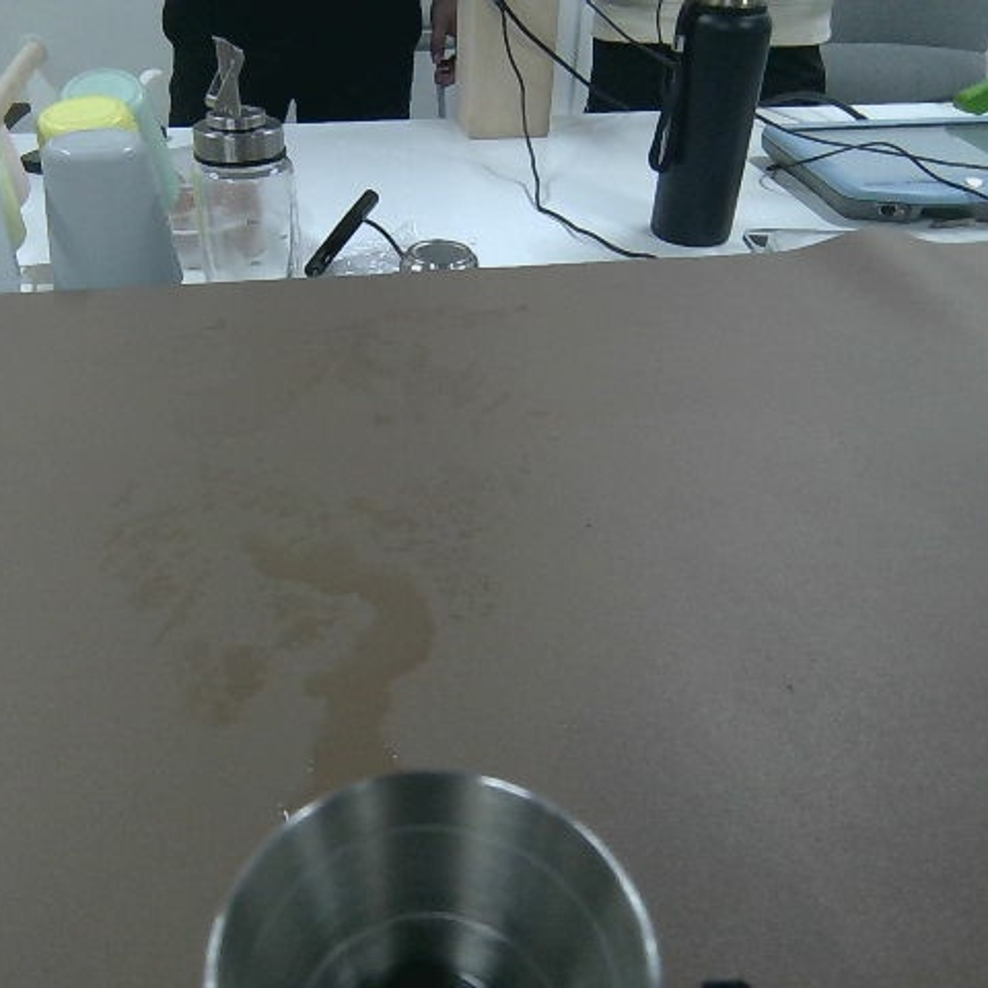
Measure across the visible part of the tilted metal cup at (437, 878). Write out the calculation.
Physical size ~ 7.0 cm
Edges: (237, 878), (630, 878)
Size in the image = 630 - 237 = 393 px
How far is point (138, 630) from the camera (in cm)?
30.4
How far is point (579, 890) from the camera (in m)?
0.18
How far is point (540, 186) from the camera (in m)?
0.97
